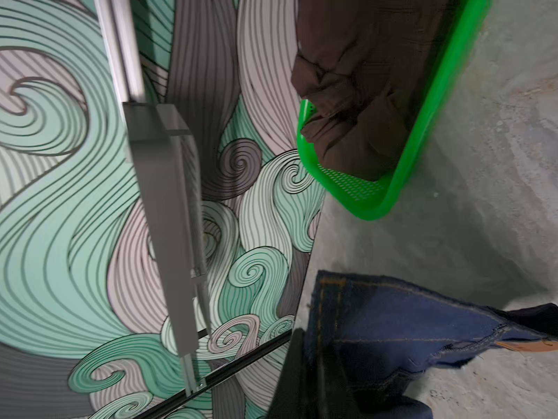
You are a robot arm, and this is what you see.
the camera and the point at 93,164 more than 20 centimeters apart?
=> yes
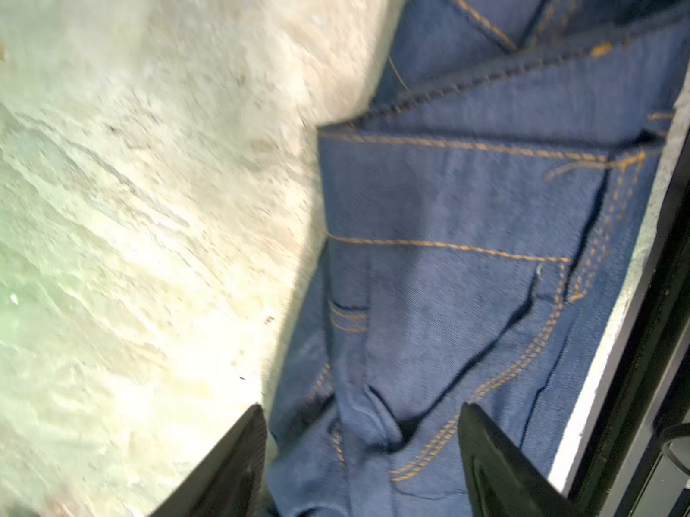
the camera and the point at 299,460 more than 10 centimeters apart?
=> yes
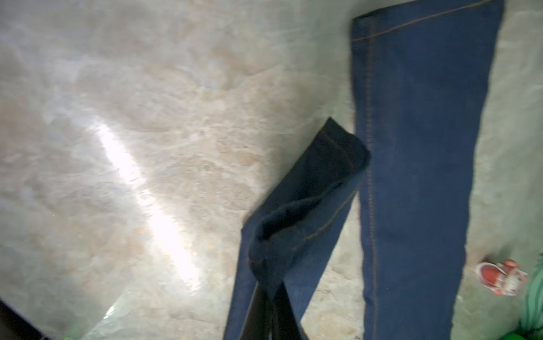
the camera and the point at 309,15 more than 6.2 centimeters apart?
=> yes
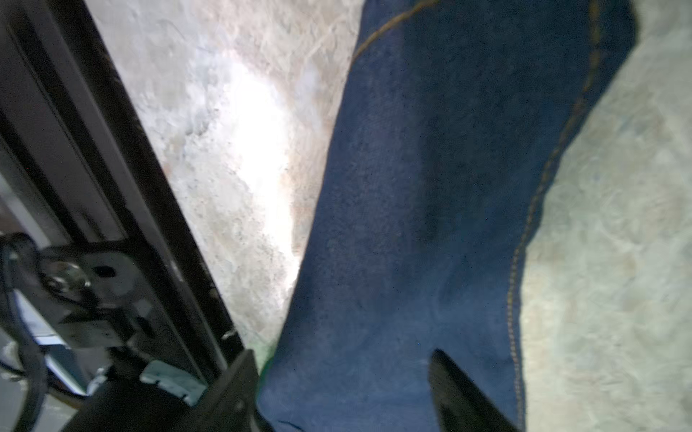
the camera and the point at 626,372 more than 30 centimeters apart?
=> no
